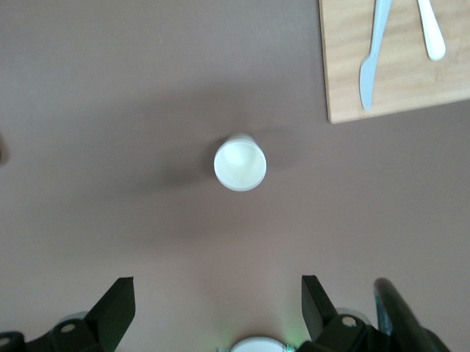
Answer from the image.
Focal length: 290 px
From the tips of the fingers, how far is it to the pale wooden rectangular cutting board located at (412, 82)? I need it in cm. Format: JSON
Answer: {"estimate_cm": 43.8}
